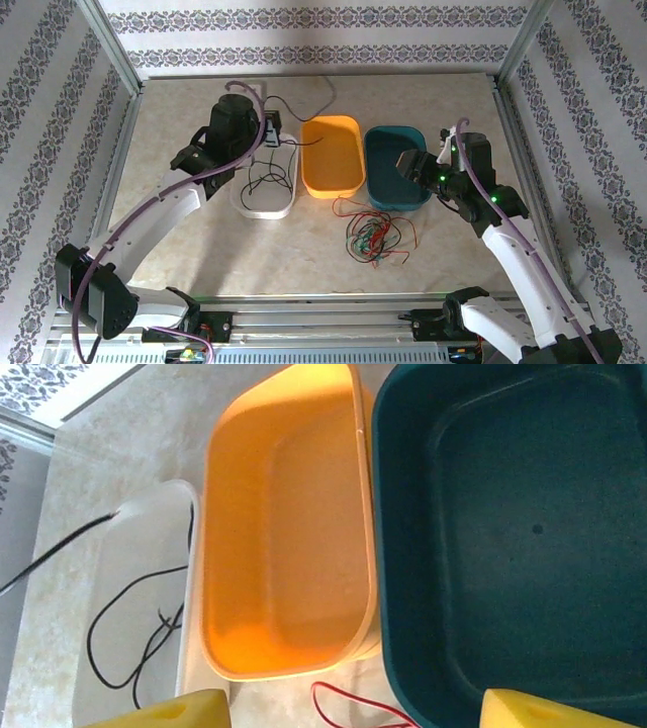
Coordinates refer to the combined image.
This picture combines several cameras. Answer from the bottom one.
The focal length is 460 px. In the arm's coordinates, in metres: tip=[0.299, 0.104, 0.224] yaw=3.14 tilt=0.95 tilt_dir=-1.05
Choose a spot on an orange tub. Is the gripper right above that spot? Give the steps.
Orange tub: at (283, 547)
Going straight down, the gripper lands at: (565, 701)
Gap right in the image ≈ -0.215 m
Gap up in the image ≈ 0.131 m
Image right, in the arm's axes = (cos(yaw), sin(yaw)) = (cos(3.14), sin(3.14)) = (-1.000, 0.002)
Image up, in the arm's axes = (-sin(yaw), cos(yaw)) = (-0.002, -1.000)
Move = gap right · image right + gap up · image up = -0.215 · (-1.000, 0.002) + 0.131 · (-0.002, -1.000) = (0.215, -0.131) m
Goal = tip + move = (0.299, 0.104) + (0.215, -0.131) = (0.514, -0.027) m
Distance to move = √(0.215² + (-0.131)²) = 0.252 m
Lined up (within 0.02 m)? 0.252 ≥ 0.02, so no
